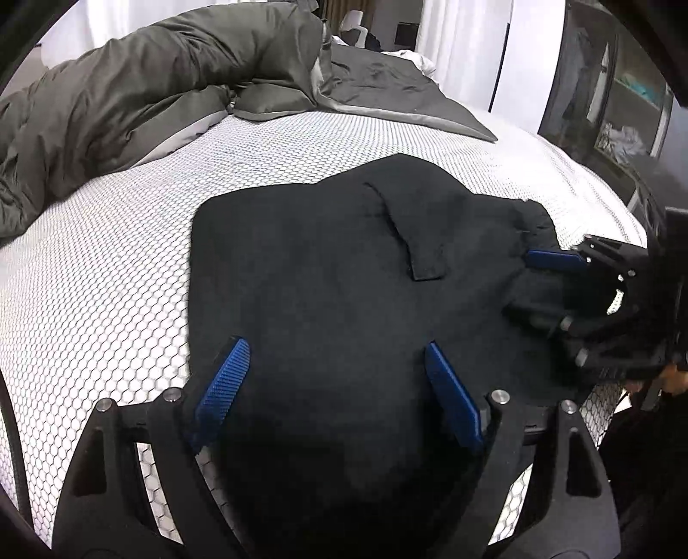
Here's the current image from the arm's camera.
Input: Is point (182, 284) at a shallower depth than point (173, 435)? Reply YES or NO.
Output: NO
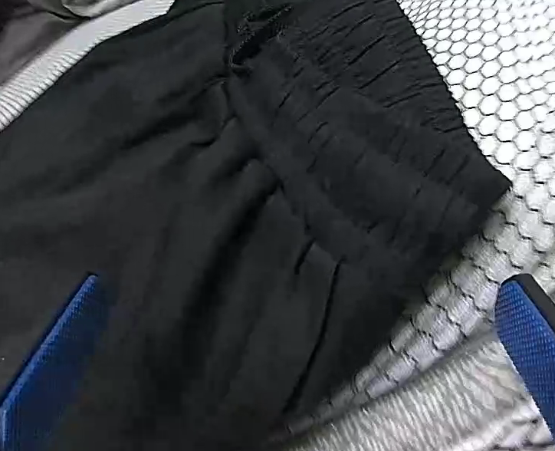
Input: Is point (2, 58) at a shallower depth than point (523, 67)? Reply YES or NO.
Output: NO
